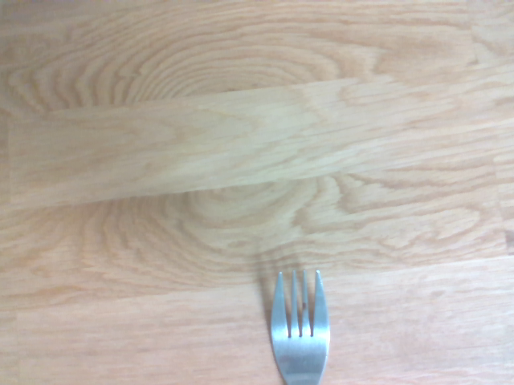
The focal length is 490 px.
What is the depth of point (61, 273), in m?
0.246
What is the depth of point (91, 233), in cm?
24.7
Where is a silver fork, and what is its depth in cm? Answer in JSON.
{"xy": [300, 349], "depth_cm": 23.5}
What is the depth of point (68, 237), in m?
0.247
